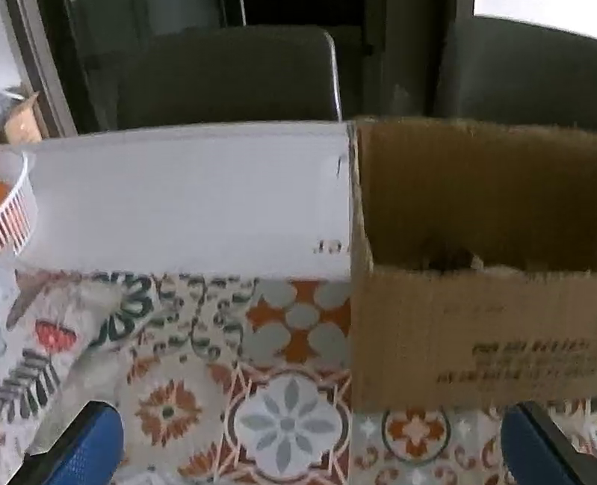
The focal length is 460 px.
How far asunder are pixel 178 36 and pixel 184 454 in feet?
2.015

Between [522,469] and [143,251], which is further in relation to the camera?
[143,251]

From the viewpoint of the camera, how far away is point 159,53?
0.672 m

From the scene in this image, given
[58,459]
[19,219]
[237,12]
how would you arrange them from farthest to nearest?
1. [237,12]
2. [19,219]
3. [58,459]

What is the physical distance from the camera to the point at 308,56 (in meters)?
0.634

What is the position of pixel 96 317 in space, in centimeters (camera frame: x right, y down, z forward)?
(-17.6, 6.3, 37.0)

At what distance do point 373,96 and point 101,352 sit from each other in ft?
5.011

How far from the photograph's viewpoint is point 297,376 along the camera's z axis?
341 mm

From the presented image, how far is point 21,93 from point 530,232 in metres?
1.826

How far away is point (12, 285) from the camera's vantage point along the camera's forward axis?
1.090 feet

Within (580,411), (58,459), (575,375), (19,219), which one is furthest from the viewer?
(19,219)

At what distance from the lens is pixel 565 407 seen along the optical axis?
295 mm

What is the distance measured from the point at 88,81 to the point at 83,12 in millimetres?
295

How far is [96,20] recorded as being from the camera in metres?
1.449

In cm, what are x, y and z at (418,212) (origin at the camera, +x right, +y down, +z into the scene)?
(9.6, -2.5, 36.1)

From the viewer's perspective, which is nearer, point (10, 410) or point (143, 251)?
point (10, 410)

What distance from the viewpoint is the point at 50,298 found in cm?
34.0

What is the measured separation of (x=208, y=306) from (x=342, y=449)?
6.92 inches

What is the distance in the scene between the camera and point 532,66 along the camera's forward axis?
2.264 ft

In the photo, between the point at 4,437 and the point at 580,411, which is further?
the point at 580,411

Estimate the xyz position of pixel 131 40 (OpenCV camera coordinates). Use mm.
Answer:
(-618, -753, 1508)

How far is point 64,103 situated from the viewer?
5.368 feet

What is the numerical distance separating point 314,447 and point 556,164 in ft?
0.912
